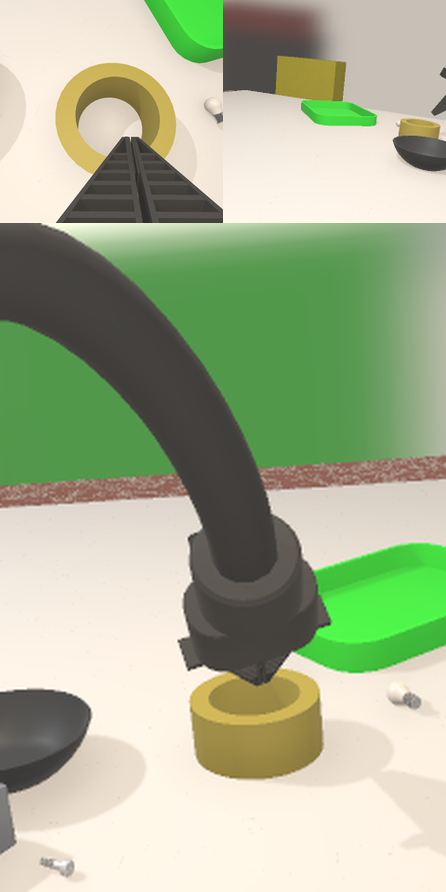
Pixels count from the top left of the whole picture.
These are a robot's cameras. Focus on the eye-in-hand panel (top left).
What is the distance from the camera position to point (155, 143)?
5.15 inches

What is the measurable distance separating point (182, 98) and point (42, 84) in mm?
183

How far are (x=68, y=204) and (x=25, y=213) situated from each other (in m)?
0.04

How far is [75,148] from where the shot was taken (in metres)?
0.12

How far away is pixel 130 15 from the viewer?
248mm

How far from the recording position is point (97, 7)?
242 millimetres

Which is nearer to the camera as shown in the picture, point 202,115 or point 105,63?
point 105,63

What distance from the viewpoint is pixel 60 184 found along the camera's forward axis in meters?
0.15

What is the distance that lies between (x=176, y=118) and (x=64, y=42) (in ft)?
0.59

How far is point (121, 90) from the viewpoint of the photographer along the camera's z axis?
0.17 metres

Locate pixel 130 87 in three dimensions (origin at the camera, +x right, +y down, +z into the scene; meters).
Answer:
(0.021, -0.025, 0.161)

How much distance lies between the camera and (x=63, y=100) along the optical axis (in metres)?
0.13

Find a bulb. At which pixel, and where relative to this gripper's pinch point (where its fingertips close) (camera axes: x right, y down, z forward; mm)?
[215,108], offset (120, -25, 94)

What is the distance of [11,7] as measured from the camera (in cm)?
21.6

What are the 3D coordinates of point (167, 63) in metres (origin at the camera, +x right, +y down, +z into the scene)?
(0.084, -0.073, 0.226)

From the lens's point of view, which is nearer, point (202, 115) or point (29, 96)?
point (29, 96)

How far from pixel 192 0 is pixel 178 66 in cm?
16.2

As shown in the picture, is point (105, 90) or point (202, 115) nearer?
point (105, 90)
